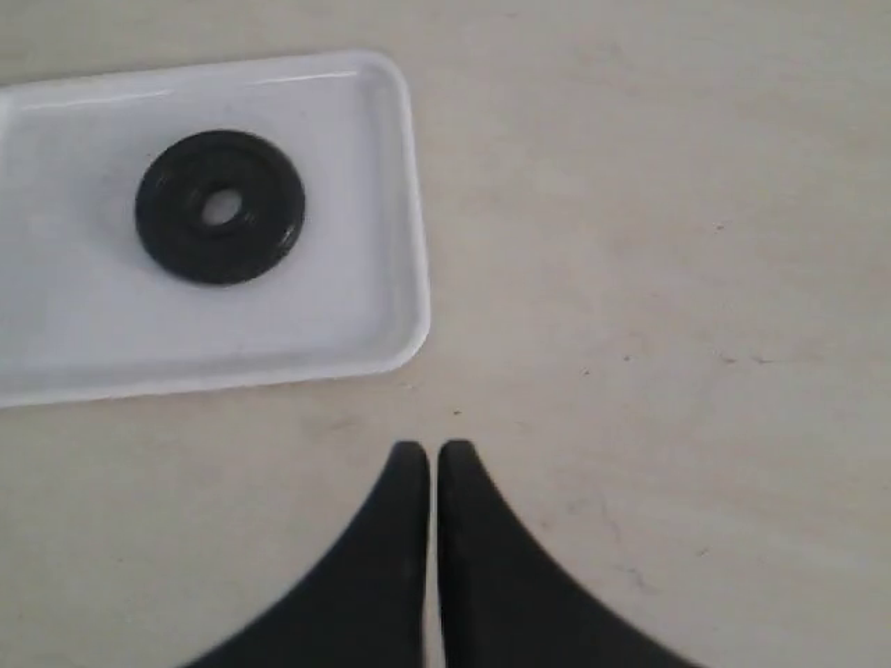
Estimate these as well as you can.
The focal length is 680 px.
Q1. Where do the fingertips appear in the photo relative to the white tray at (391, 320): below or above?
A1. below

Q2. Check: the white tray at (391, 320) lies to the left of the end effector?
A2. yes

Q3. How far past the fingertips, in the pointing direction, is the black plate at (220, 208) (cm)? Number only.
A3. 27.8

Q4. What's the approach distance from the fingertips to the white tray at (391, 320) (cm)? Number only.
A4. 23.4

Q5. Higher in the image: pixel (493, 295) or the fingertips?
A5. pixel (493, 295)

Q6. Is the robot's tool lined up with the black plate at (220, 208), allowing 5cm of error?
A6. no

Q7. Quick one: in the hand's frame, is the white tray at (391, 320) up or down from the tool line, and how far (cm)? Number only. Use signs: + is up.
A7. -6.2

